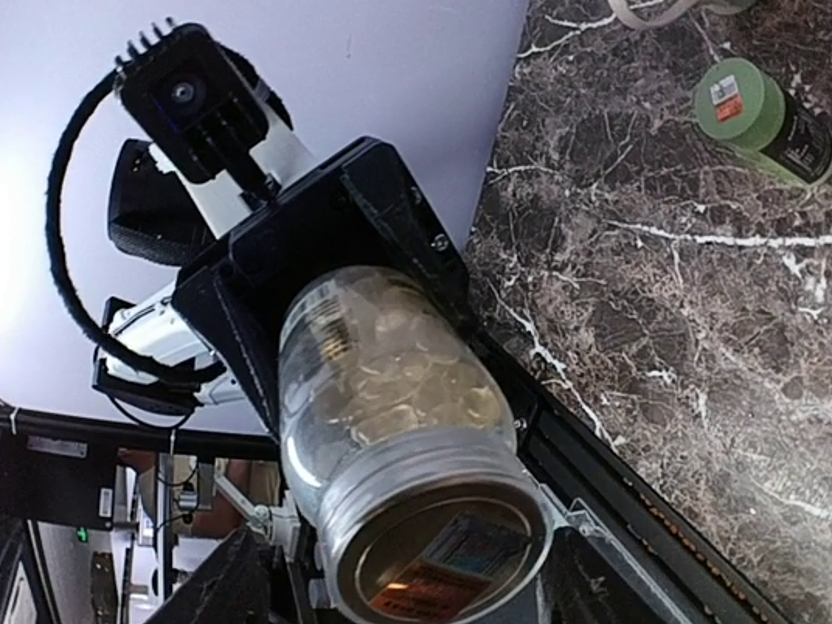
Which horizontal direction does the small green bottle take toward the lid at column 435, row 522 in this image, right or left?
left
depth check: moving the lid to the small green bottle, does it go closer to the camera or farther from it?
farther
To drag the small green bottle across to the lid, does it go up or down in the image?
down
